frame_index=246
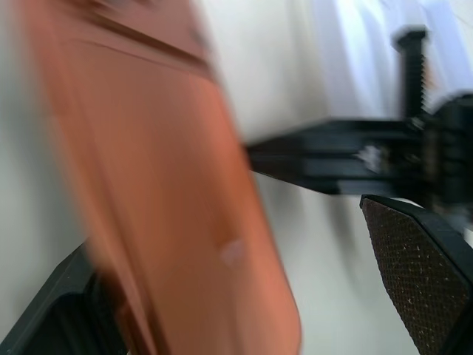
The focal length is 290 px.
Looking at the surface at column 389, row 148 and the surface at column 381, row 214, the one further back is the surface at column 389, row 148.
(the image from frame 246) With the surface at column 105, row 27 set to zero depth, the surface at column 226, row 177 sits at 37 mm.
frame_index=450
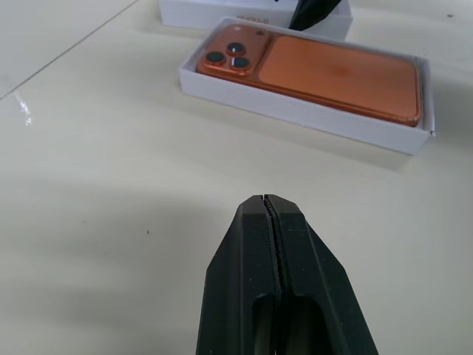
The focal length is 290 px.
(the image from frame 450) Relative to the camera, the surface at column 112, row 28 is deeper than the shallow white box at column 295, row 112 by 77 mm.
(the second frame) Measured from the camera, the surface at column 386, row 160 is 195 mm away.
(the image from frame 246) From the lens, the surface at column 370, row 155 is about 122 mm away.
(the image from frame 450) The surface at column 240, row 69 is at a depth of 206 mm.
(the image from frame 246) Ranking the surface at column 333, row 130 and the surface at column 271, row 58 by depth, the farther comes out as the surface at column 271, row 58.
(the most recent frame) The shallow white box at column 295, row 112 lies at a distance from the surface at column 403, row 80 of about 85 mm.
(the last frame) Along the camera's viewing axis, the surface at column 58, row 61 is 249 mm out.
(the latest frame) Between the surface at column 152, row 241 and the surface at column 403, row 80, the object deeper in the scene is the surface at column 403, row 80.
